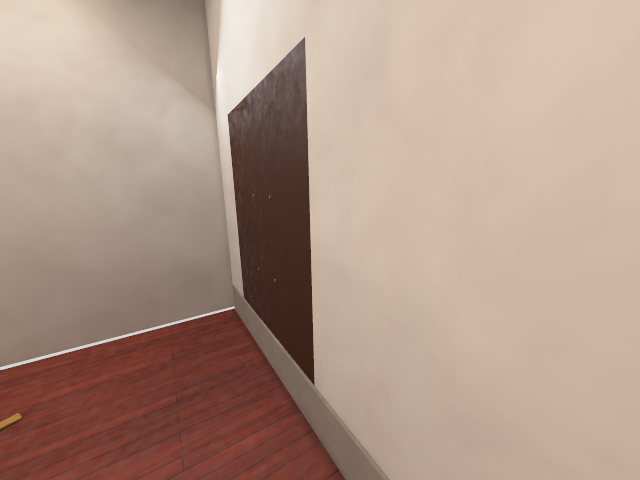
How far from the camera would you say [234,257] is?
75.11 inches

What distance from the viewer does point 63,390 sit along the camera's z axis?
51.05 inches

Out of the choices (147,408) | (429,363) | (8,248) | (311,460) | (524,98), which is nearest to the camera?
(524,98)

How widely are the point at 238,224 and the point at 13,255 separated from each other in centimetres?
122.5

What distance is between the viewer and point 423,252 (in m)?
0.50

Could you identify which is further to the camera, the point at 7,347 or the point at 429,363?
the point at 7,347

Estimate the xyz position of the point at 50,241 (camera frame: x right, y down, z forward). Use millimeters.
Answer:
(-1589, 9, 1500)

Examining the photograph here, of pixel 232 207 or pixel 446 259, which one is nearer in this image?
pixel 446 259

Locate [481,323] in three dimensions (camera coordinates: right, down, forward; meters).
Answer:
(0.271, 0.140, 0.426)

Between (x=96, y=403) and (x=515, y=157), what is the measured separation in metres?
1.83

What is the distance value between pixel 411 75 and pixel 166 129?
5.818ft

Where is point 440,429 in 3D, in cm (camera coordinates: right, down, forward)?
(24.9, 39.1, 52.5)

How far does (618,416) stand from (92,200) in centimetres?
221.4

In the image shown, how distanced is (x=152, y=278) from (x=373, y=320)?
1.76 m

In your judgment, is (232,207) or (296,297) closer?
(296,297)

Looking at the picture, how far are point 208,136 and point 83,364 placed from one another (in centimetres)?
162.6

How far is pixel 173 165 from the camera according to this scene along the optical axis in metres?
1.76

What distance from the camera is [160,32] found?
1605mm

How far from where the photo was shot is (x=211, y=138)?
1859 mm

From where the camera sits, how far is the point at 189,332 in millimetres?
1792

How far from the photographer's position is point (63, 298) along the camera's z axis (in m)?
1.57

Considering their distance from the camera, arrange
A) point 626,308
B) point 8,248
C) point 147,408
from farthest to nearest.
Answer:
point 8,248, point 147,408, point 626,308

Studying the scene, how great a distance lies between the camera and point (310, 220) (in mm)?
868
